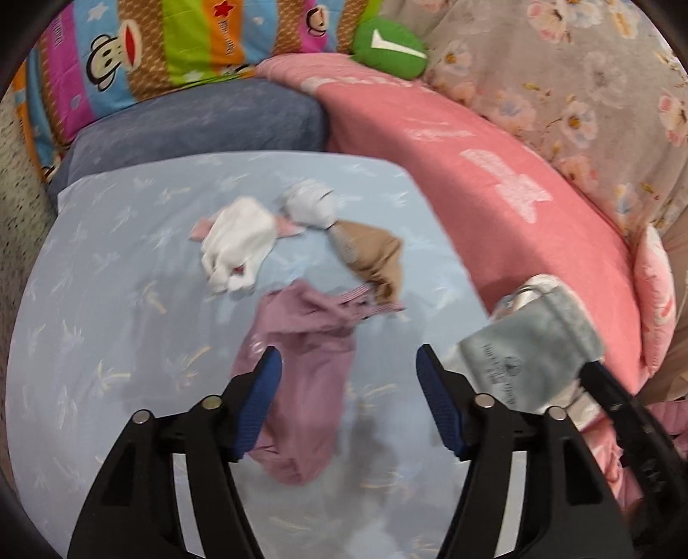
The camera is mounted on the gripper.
1. To set a sponge in the same half of the image as the part of the grey-blue cushion at (237, 115), should the robot put it in the left or right half?
Left
2. Trimming one side off the image so that the part of the grey-blue cushion at (237, 115) is cut out, which side goes, the right or left?
Left
